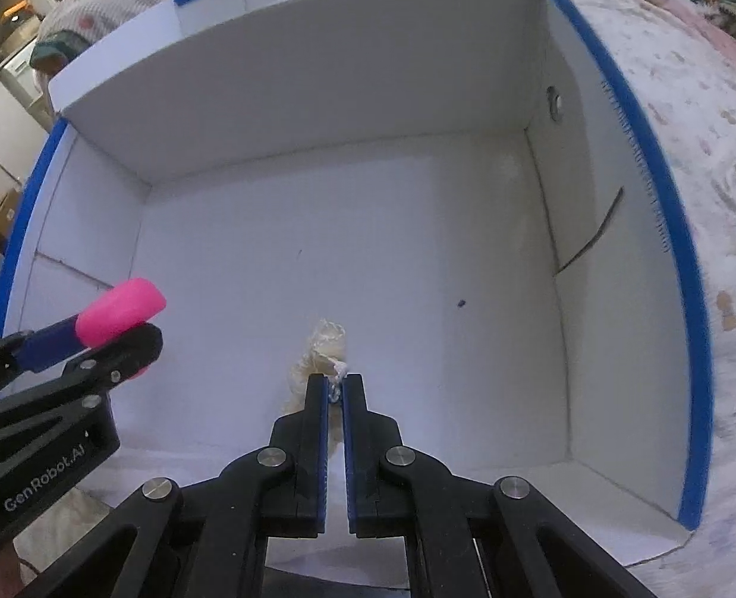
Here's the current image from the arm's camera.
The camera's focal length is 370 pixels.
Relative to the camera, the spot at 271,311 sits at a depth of 0.224 meters.
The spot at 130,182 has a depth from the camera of 0.263 meters.
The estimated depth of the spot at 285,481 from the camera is 0.072 meters.
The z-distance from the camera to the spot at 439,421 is 0.186 meters.
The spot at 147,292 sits 0.145 meters from the camera.
